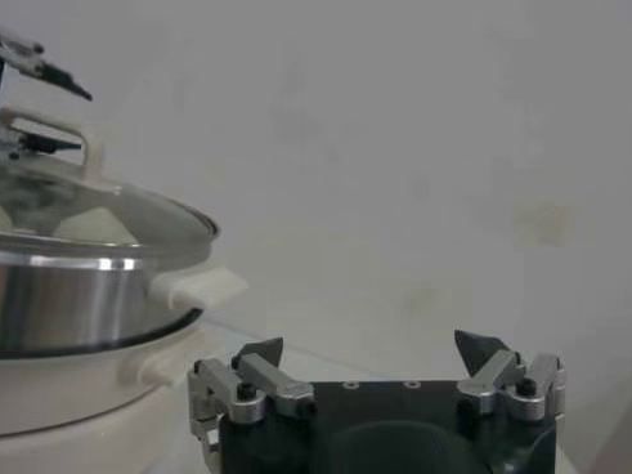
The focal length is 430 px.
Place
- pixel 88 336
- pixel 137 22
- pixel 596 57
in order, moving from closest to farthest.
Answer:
pixel 88 336 → pixel 596 57 → pixel 137 22

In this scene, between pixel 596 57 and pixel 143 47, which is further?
pixel 143 47

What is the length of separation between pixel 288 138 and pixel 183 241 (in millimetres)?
396

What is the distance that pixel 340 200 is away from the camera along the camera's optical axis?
2.267ft

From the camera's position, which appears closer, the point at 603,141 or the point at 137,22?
the point at 603,141

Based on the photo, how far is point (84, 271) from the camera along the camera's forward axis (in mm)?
274

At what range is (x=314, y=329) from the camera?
712 mm

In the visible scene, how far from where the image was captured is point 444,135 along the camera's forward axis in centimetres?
64.8

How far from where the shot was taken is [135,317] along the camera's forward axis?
307mm

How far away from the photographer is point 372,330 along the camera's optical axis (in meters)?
0.698

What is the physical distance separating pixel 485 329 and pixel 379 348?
0.178 m

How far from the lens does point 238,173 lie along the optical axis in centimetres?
72.3

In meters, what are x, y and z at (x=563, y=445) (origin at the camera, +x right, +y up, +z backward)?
(0.417, -0.351, -0.671)

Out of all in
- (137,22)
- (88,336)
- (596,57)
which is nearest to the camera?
(88,336)

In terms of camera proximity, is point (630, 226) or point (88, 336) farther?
point (630, 226)

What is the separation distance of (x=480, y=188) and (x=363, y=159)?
0.624 ft

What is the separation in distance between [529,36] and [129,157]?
2.199 ft

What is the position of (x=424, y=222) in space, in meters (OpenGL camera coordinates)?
(0.173, 0.023, -0.667)

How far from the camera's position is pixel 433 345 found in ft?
2.246

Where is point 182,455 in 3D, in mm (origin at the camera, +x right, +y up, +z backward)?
(-130, -213, -420)

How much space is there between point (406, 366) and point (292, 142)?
415 mm

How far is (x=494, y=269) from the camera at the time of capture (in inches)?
25.83

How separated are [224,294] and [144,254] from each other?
0.068 m
